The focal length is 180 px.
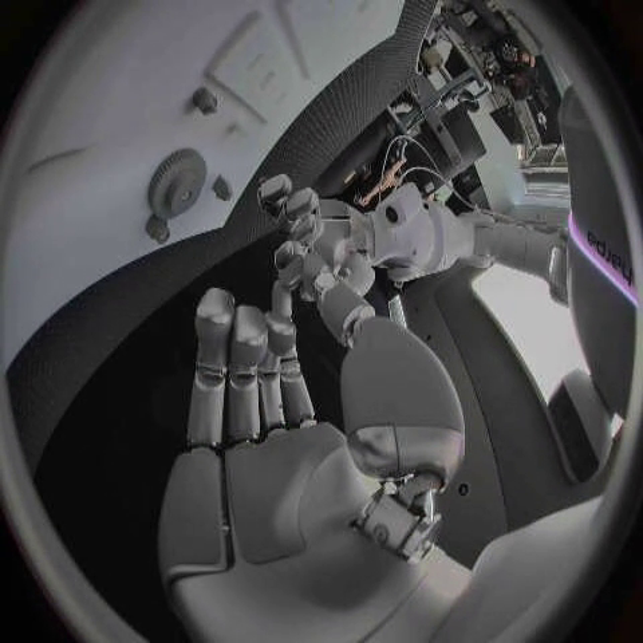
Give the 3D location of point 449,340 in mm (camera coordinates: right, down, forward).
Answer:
(1772, 209, 2032)

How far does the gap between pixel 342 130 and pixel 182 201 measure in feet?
1.38

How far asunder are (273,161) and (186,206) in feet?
0.64

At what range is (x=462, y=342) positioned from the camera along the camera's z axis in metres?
1.85

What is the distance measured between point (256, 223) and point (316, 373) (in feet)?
2.91

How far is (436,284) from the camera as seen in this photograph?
2.66 m

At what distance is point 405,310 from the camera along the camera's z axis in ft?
9.91

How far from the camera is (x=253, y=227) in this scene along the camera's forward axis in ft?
1.43

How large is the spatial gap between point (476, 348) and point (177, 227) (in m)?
2.57

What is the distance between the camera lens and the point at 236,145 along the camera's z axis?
6.09 inches

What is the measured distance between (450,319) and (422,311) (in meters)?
0.56

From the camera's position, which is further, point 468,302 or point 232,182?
point 468,302

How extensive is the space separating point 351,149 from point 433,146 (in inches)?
29.56

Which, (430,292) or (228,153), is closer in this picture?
(228,153)

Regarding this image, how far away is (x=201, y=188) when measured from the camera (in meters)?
0.14

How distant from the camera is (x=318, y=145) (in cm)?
34.2

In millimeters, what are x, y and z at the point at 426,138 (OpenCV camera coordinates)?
(901, -1201, 1027)

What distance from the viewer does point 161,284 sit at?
221mm

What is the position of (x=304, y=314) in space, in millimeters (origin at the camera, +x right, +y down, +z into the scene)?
(-86, -42, 1296)

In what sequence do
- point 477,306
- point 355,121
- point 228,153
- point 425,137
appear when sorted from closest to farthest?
point 228,153
point 355,121
point 425,137
point 477,306

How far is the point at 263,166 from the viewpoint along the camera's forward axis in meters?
0.25

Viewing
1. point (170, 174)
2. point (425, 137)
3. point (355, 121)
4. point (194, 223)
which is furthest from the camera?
point (425, 137)

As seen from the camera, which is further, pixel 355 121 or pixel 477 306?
pixel 477 306
